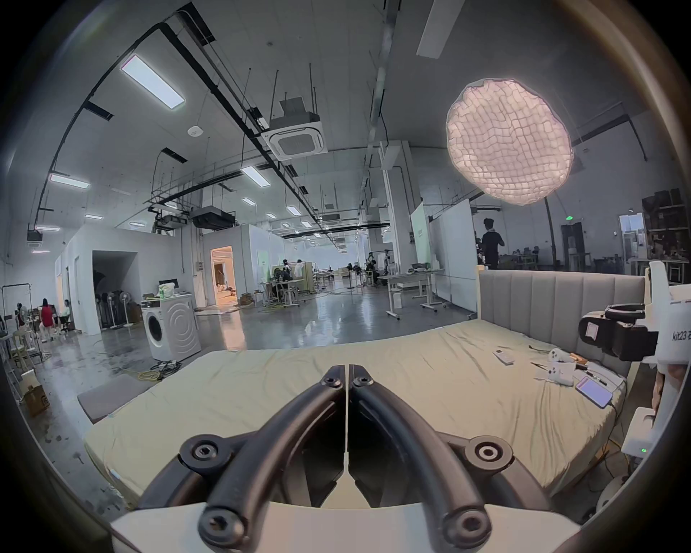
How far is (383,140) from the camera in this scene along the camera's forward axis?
228.97 inches

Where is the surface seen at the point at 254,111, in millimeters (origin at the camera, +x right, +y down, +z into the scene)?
(-2319, -4214, 3722)

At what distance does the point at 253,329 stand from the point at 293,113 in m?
5.376

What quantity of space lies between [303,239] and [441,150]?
21.503 feet

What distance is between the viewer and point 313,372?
35.33 inches

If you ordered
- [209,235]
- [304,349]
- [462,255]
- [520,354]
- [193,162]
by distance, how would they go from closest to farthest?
[520,354]
[304,349]
[462,255]
[193,162]
[209,235]

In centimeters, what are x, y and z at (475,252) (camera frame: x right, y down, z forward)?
(188.0, -35.5, 258.3)

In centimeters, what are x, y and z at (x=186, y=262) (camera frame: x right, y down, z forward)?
(-600.8, -57.1, 624.4)

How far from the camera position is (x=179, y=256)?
6.165 meters

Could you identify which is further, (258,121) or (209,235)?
(209,235)

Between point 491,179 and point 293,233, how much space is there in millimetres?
7673

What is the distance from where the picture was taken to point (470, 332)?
1.071 metres

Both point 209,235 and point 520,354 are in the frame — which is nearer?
point 520,354

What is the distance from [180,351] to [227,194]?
709.7cm

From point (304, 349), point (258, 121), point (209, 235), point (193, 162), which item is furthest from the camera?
point (209, 235)

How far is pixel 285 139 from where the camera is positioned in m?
2.898

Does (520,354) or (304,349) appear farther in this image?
(304,349)

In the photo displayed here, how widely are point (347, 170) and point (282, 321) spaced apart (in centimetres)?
637.0

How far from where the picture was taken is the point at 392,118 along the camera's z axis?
479.0 cm

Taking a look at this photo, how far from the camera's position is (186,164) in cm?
490.2

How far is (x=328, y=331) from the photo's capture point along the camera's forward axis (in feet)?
10.545

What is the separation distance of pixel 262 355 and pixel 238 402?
1.679ft

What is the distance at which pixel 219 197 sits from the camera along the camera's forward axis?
21.343 feet
